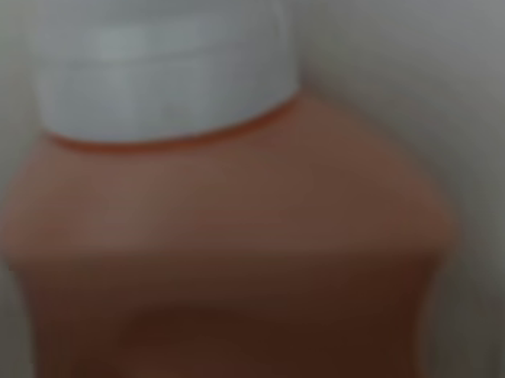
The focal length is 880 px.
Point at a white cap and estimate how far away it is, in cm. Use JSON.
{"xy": [163, 42], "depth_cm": 10.6}
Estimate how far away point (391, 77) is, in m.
0.125
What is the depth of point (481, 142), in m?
0.128
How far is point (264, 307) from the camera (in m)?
0.107
